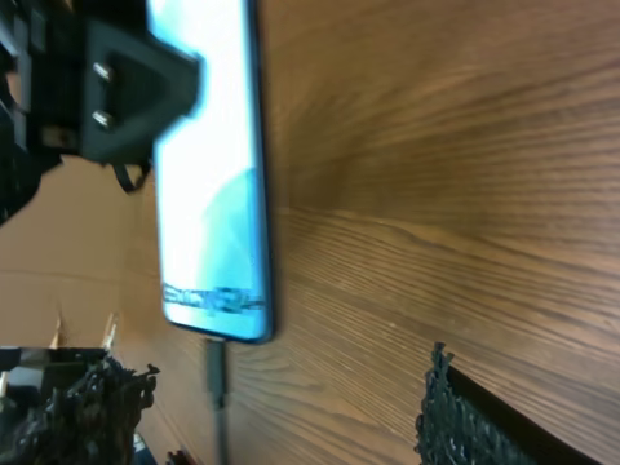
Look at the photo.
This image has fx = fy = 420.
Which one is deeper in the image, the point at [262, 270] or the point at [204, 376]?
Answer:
the point at [204, 376]
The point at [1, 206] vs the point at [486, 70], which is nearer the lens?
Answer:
the point at [1, 206]
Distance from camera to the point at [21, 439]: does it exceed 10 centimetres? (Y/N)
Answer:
N
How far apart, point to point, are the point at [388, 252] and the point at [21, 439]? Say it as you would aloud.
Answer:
thirty-two centimetres
